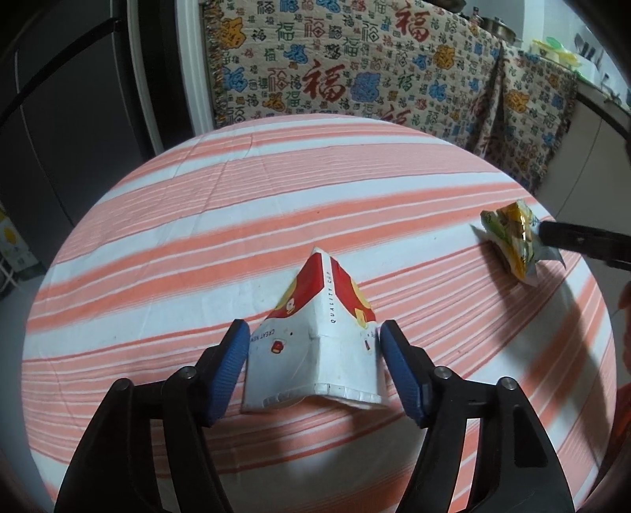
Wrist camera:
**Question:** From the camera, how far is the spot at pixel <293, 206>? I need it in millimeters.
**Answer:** 183

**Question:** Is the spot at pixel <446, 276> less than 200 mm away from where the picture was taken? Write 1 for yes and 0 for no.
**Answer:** 1

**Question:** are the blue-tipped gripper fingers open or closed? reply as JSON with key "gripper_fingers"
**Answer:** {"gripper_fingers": "open"}

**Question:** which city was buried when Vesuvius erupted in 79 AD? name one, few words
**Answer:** Pompeii

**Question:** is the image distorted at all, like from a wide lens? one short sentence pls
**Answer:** Yes, it has a strong fisheye-style curve, most obvious toward the edges.

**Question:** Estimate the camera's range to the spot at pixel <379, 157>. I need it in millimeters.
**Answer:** 247

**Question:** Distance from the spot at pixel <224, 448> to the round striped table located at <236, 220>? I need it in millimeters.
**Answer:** 147

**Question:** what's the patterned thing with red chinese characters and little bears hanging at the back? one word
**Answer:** Cloth

